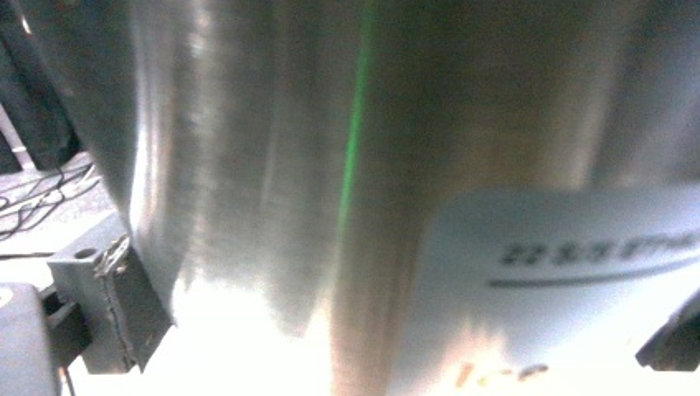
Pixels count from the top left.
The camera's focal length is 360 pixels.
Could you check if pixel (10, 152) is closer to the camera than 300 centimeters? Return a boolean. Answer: true
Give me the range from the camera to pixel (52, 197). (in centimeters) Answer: 151.6 centimeters
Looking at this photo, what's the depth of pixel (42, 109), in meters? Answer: 1.577 meters
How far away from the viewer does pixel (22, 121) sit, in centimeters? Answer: 154.3 centimeters
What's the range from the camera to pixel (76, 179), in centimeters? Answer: 163.6 centimeters
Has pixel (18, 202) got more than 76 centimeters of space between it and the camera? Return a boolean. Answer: true
